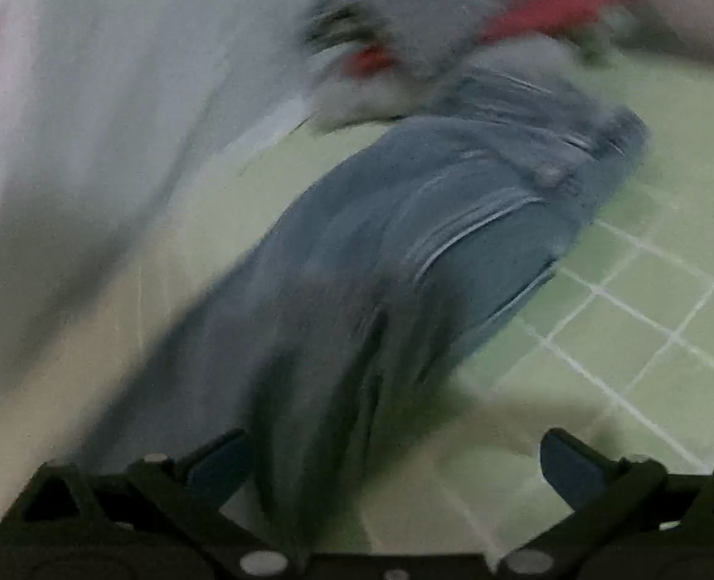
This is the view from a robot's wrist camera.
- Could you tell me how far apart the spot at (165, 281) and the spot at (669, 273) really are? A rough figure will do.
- Roughly 43 centimeters.
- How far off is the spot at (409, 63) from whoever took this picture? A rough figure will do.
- The depth is 29 centimeters.
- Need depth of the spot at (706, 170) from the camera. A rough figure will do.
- The camera is 21 centimeters from the spot at (706, 170).
